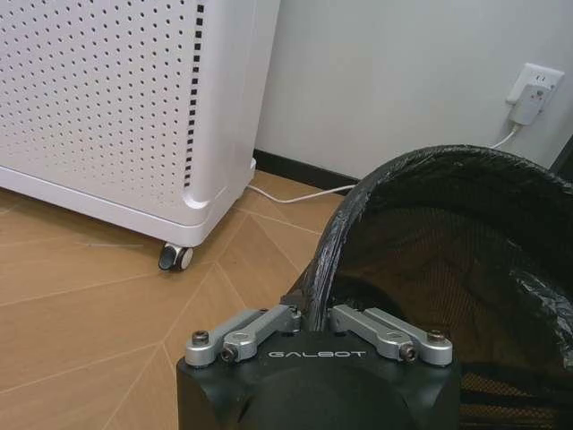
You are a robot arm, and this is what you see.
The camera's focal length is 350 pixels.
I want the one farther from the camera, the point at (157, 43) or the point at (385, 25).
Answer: That's the point at (385, 25).
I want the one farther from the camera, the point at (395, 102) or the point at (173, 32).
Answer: That's the point at (395, 102).
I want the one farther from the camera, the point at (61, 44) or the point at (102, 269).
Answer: That's the point at (102, 269).
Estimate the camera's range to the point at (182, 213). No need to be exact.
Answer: The camera is 561 mm from the point at (182, 213).
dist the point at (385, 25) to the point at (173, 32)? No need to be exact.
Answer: Looks like 562 mm.
